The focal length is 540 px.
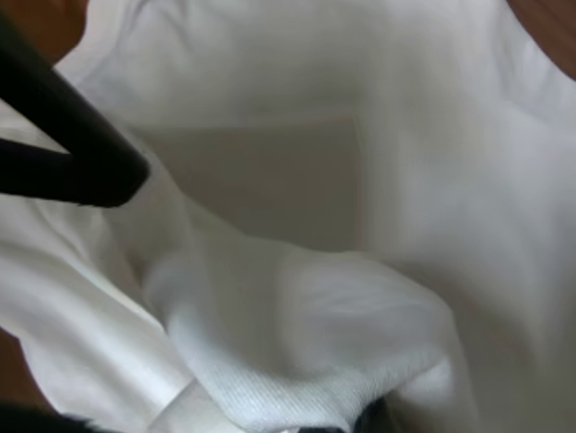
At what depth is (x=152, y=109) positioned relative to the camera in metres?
0.27

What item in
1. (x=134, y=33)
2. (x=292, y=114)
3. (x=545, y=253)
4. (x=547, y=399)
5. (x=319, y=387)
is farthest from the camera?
(x=134, y=33)

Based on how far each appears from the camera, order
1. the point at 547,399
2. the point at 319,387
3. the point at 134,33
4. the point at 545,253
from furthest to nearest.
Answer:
the point at 134,33 > the point at 545,253 > the point at 547,399 > the point at 319,387

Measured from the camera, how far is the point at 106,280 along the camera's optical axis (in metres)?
0.22

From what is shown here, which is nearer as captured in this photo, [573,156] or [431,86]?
[573,156]

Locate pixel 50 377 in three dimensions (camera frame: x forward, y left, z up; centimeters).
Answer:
(21.1, 8.9, -6.1)

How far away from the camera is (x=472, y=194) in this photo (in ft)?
0.82

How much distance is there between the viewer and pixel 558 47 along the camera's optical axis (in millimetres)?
288

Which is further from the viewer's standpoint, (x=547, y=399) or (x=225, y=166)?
(x=225, y=166)

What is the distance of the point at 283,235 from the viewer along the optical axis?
24.3 centimetres

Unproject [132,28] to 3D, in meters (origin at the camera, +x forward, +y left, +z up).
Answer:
(0.292, 0.079, 0.097)

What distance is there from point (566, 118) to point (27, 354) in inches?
10.52

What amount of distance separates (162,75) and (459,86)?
0.15 meters

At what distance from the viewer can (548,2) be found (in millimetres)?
303

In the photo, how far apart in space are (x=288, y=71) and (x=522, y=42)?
0.415 feet

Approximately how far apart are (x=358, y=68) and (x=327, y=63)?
17 millimetres

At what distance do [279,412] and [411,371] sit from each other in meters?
0.02

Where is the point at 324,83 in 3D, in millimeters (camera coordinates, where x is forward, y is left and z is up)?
(278, -19, 68)

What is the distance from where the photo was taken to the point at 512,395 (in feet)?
0.69

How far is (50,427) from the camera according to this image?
0.08 metres

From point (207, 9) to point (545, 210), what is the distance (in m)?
0.20

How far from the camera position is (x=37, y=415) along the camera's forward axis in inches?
3.02
